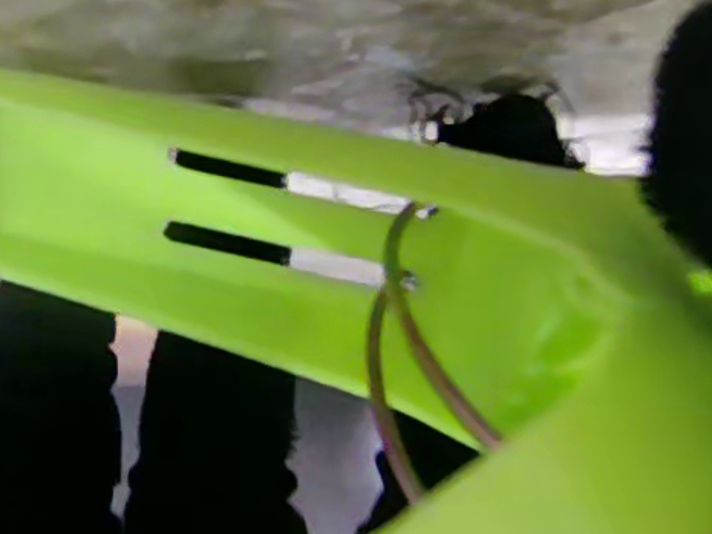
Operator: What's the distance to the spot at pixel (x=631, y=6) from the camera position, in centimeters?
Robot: approx. 10.4 centimeters
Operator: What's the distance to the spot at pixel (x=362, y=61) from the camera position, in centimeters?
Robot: approx. 11.1 centimeters
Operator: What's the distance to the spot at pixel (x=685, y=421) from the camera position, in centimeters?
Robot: approx. 6.9 centimeters
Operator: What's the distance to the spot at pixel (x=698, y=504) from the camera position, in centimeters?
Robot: approx. 6.7 centimeters
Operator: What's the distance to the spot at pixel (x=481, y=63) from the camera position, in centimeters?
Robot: approx. 11.7 centimeters
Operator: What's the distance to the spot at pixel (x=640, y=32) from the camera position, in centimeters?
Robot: approx. 11.3 centimeters
